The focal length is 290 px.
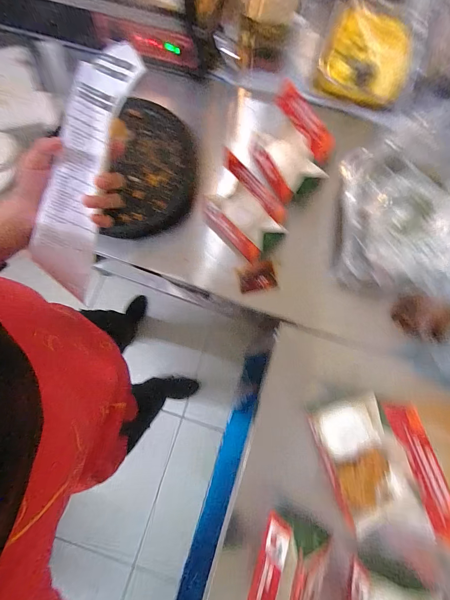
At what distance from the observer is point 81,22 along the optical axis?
73.2 cm

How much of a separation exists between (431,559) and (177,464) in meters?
0.989

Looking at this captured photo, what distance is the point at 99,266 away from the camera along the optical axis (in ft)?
4.170

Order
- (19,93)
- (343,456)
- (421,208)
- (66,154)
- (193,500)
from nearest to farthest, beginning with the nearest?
1. (66,154)
2. (343,456)
3. (421,208)
4. (19,93)
5. (193,500)

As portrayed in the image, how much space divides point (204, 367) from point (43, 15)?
1.256 m

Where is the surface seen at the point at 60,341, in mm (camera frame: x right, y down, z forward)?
(-180, 46, 315)

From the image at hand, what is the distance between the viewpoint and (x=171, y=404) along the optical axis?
51.60 inches

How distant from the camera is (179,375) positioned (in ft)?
4.372

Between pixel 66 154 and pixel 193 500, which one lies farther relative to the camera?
pixel 193 500

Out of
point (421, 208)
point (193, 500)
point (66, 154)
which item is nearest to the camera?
point (66, 154)

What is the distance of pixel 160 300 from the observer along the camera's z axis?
139.2 cm

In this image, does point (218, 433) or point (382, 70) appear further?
point (218, 433)

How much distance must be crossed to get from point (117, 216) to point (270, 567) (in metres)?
0.691

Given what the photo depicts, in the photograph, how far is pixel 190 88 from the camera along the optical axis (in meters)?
0.791

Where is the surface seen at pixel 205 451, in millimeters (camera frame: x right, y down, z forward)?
(-89, 677, 1291)

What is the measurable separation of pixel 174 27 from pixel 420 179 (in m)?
0.652

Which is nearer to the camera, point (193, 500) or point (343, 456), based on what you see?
point (343, 456)

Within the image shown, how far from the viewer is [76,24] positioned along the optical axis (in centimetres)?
74.1

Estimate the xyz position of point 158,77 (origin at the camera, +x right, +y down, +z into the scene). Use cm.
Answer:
(-18.1, -60.5, 78.3)

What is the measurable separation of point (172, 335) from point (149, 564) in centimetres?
92.0

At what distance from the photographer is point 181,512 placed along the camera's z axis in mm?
1228

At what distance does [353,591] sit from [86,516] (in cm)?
120.4

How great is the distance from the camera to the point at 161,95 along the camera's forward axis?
802mm
